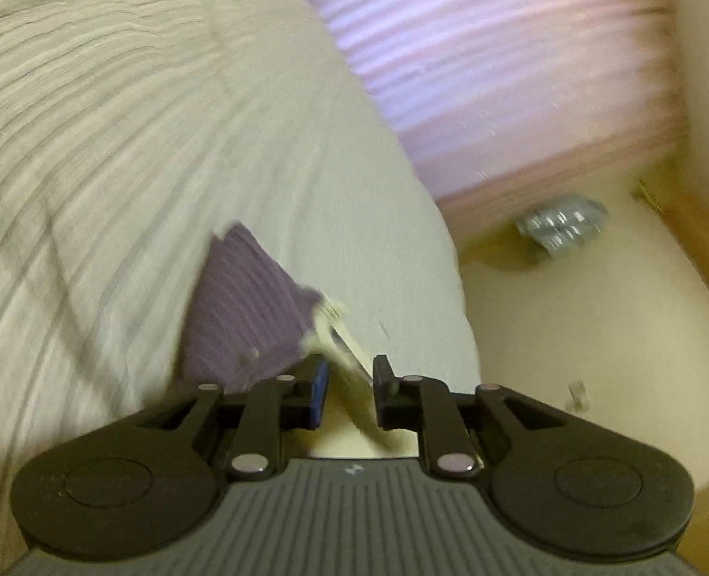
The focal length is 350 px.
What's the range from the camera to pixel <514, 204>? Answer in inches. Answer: 80.6 in.
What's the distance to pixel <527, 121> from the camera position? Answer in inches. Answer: 65.0 in.
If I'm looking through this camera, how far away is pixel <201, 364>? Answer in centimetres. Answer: 21.7 cm.
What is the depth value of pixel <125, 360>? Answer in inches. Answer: 6.7 in.
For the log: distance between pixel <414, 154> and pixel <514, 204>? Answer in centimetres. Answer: 74.4 cm.
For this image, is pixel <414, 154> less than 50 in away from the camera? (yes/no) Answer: No.
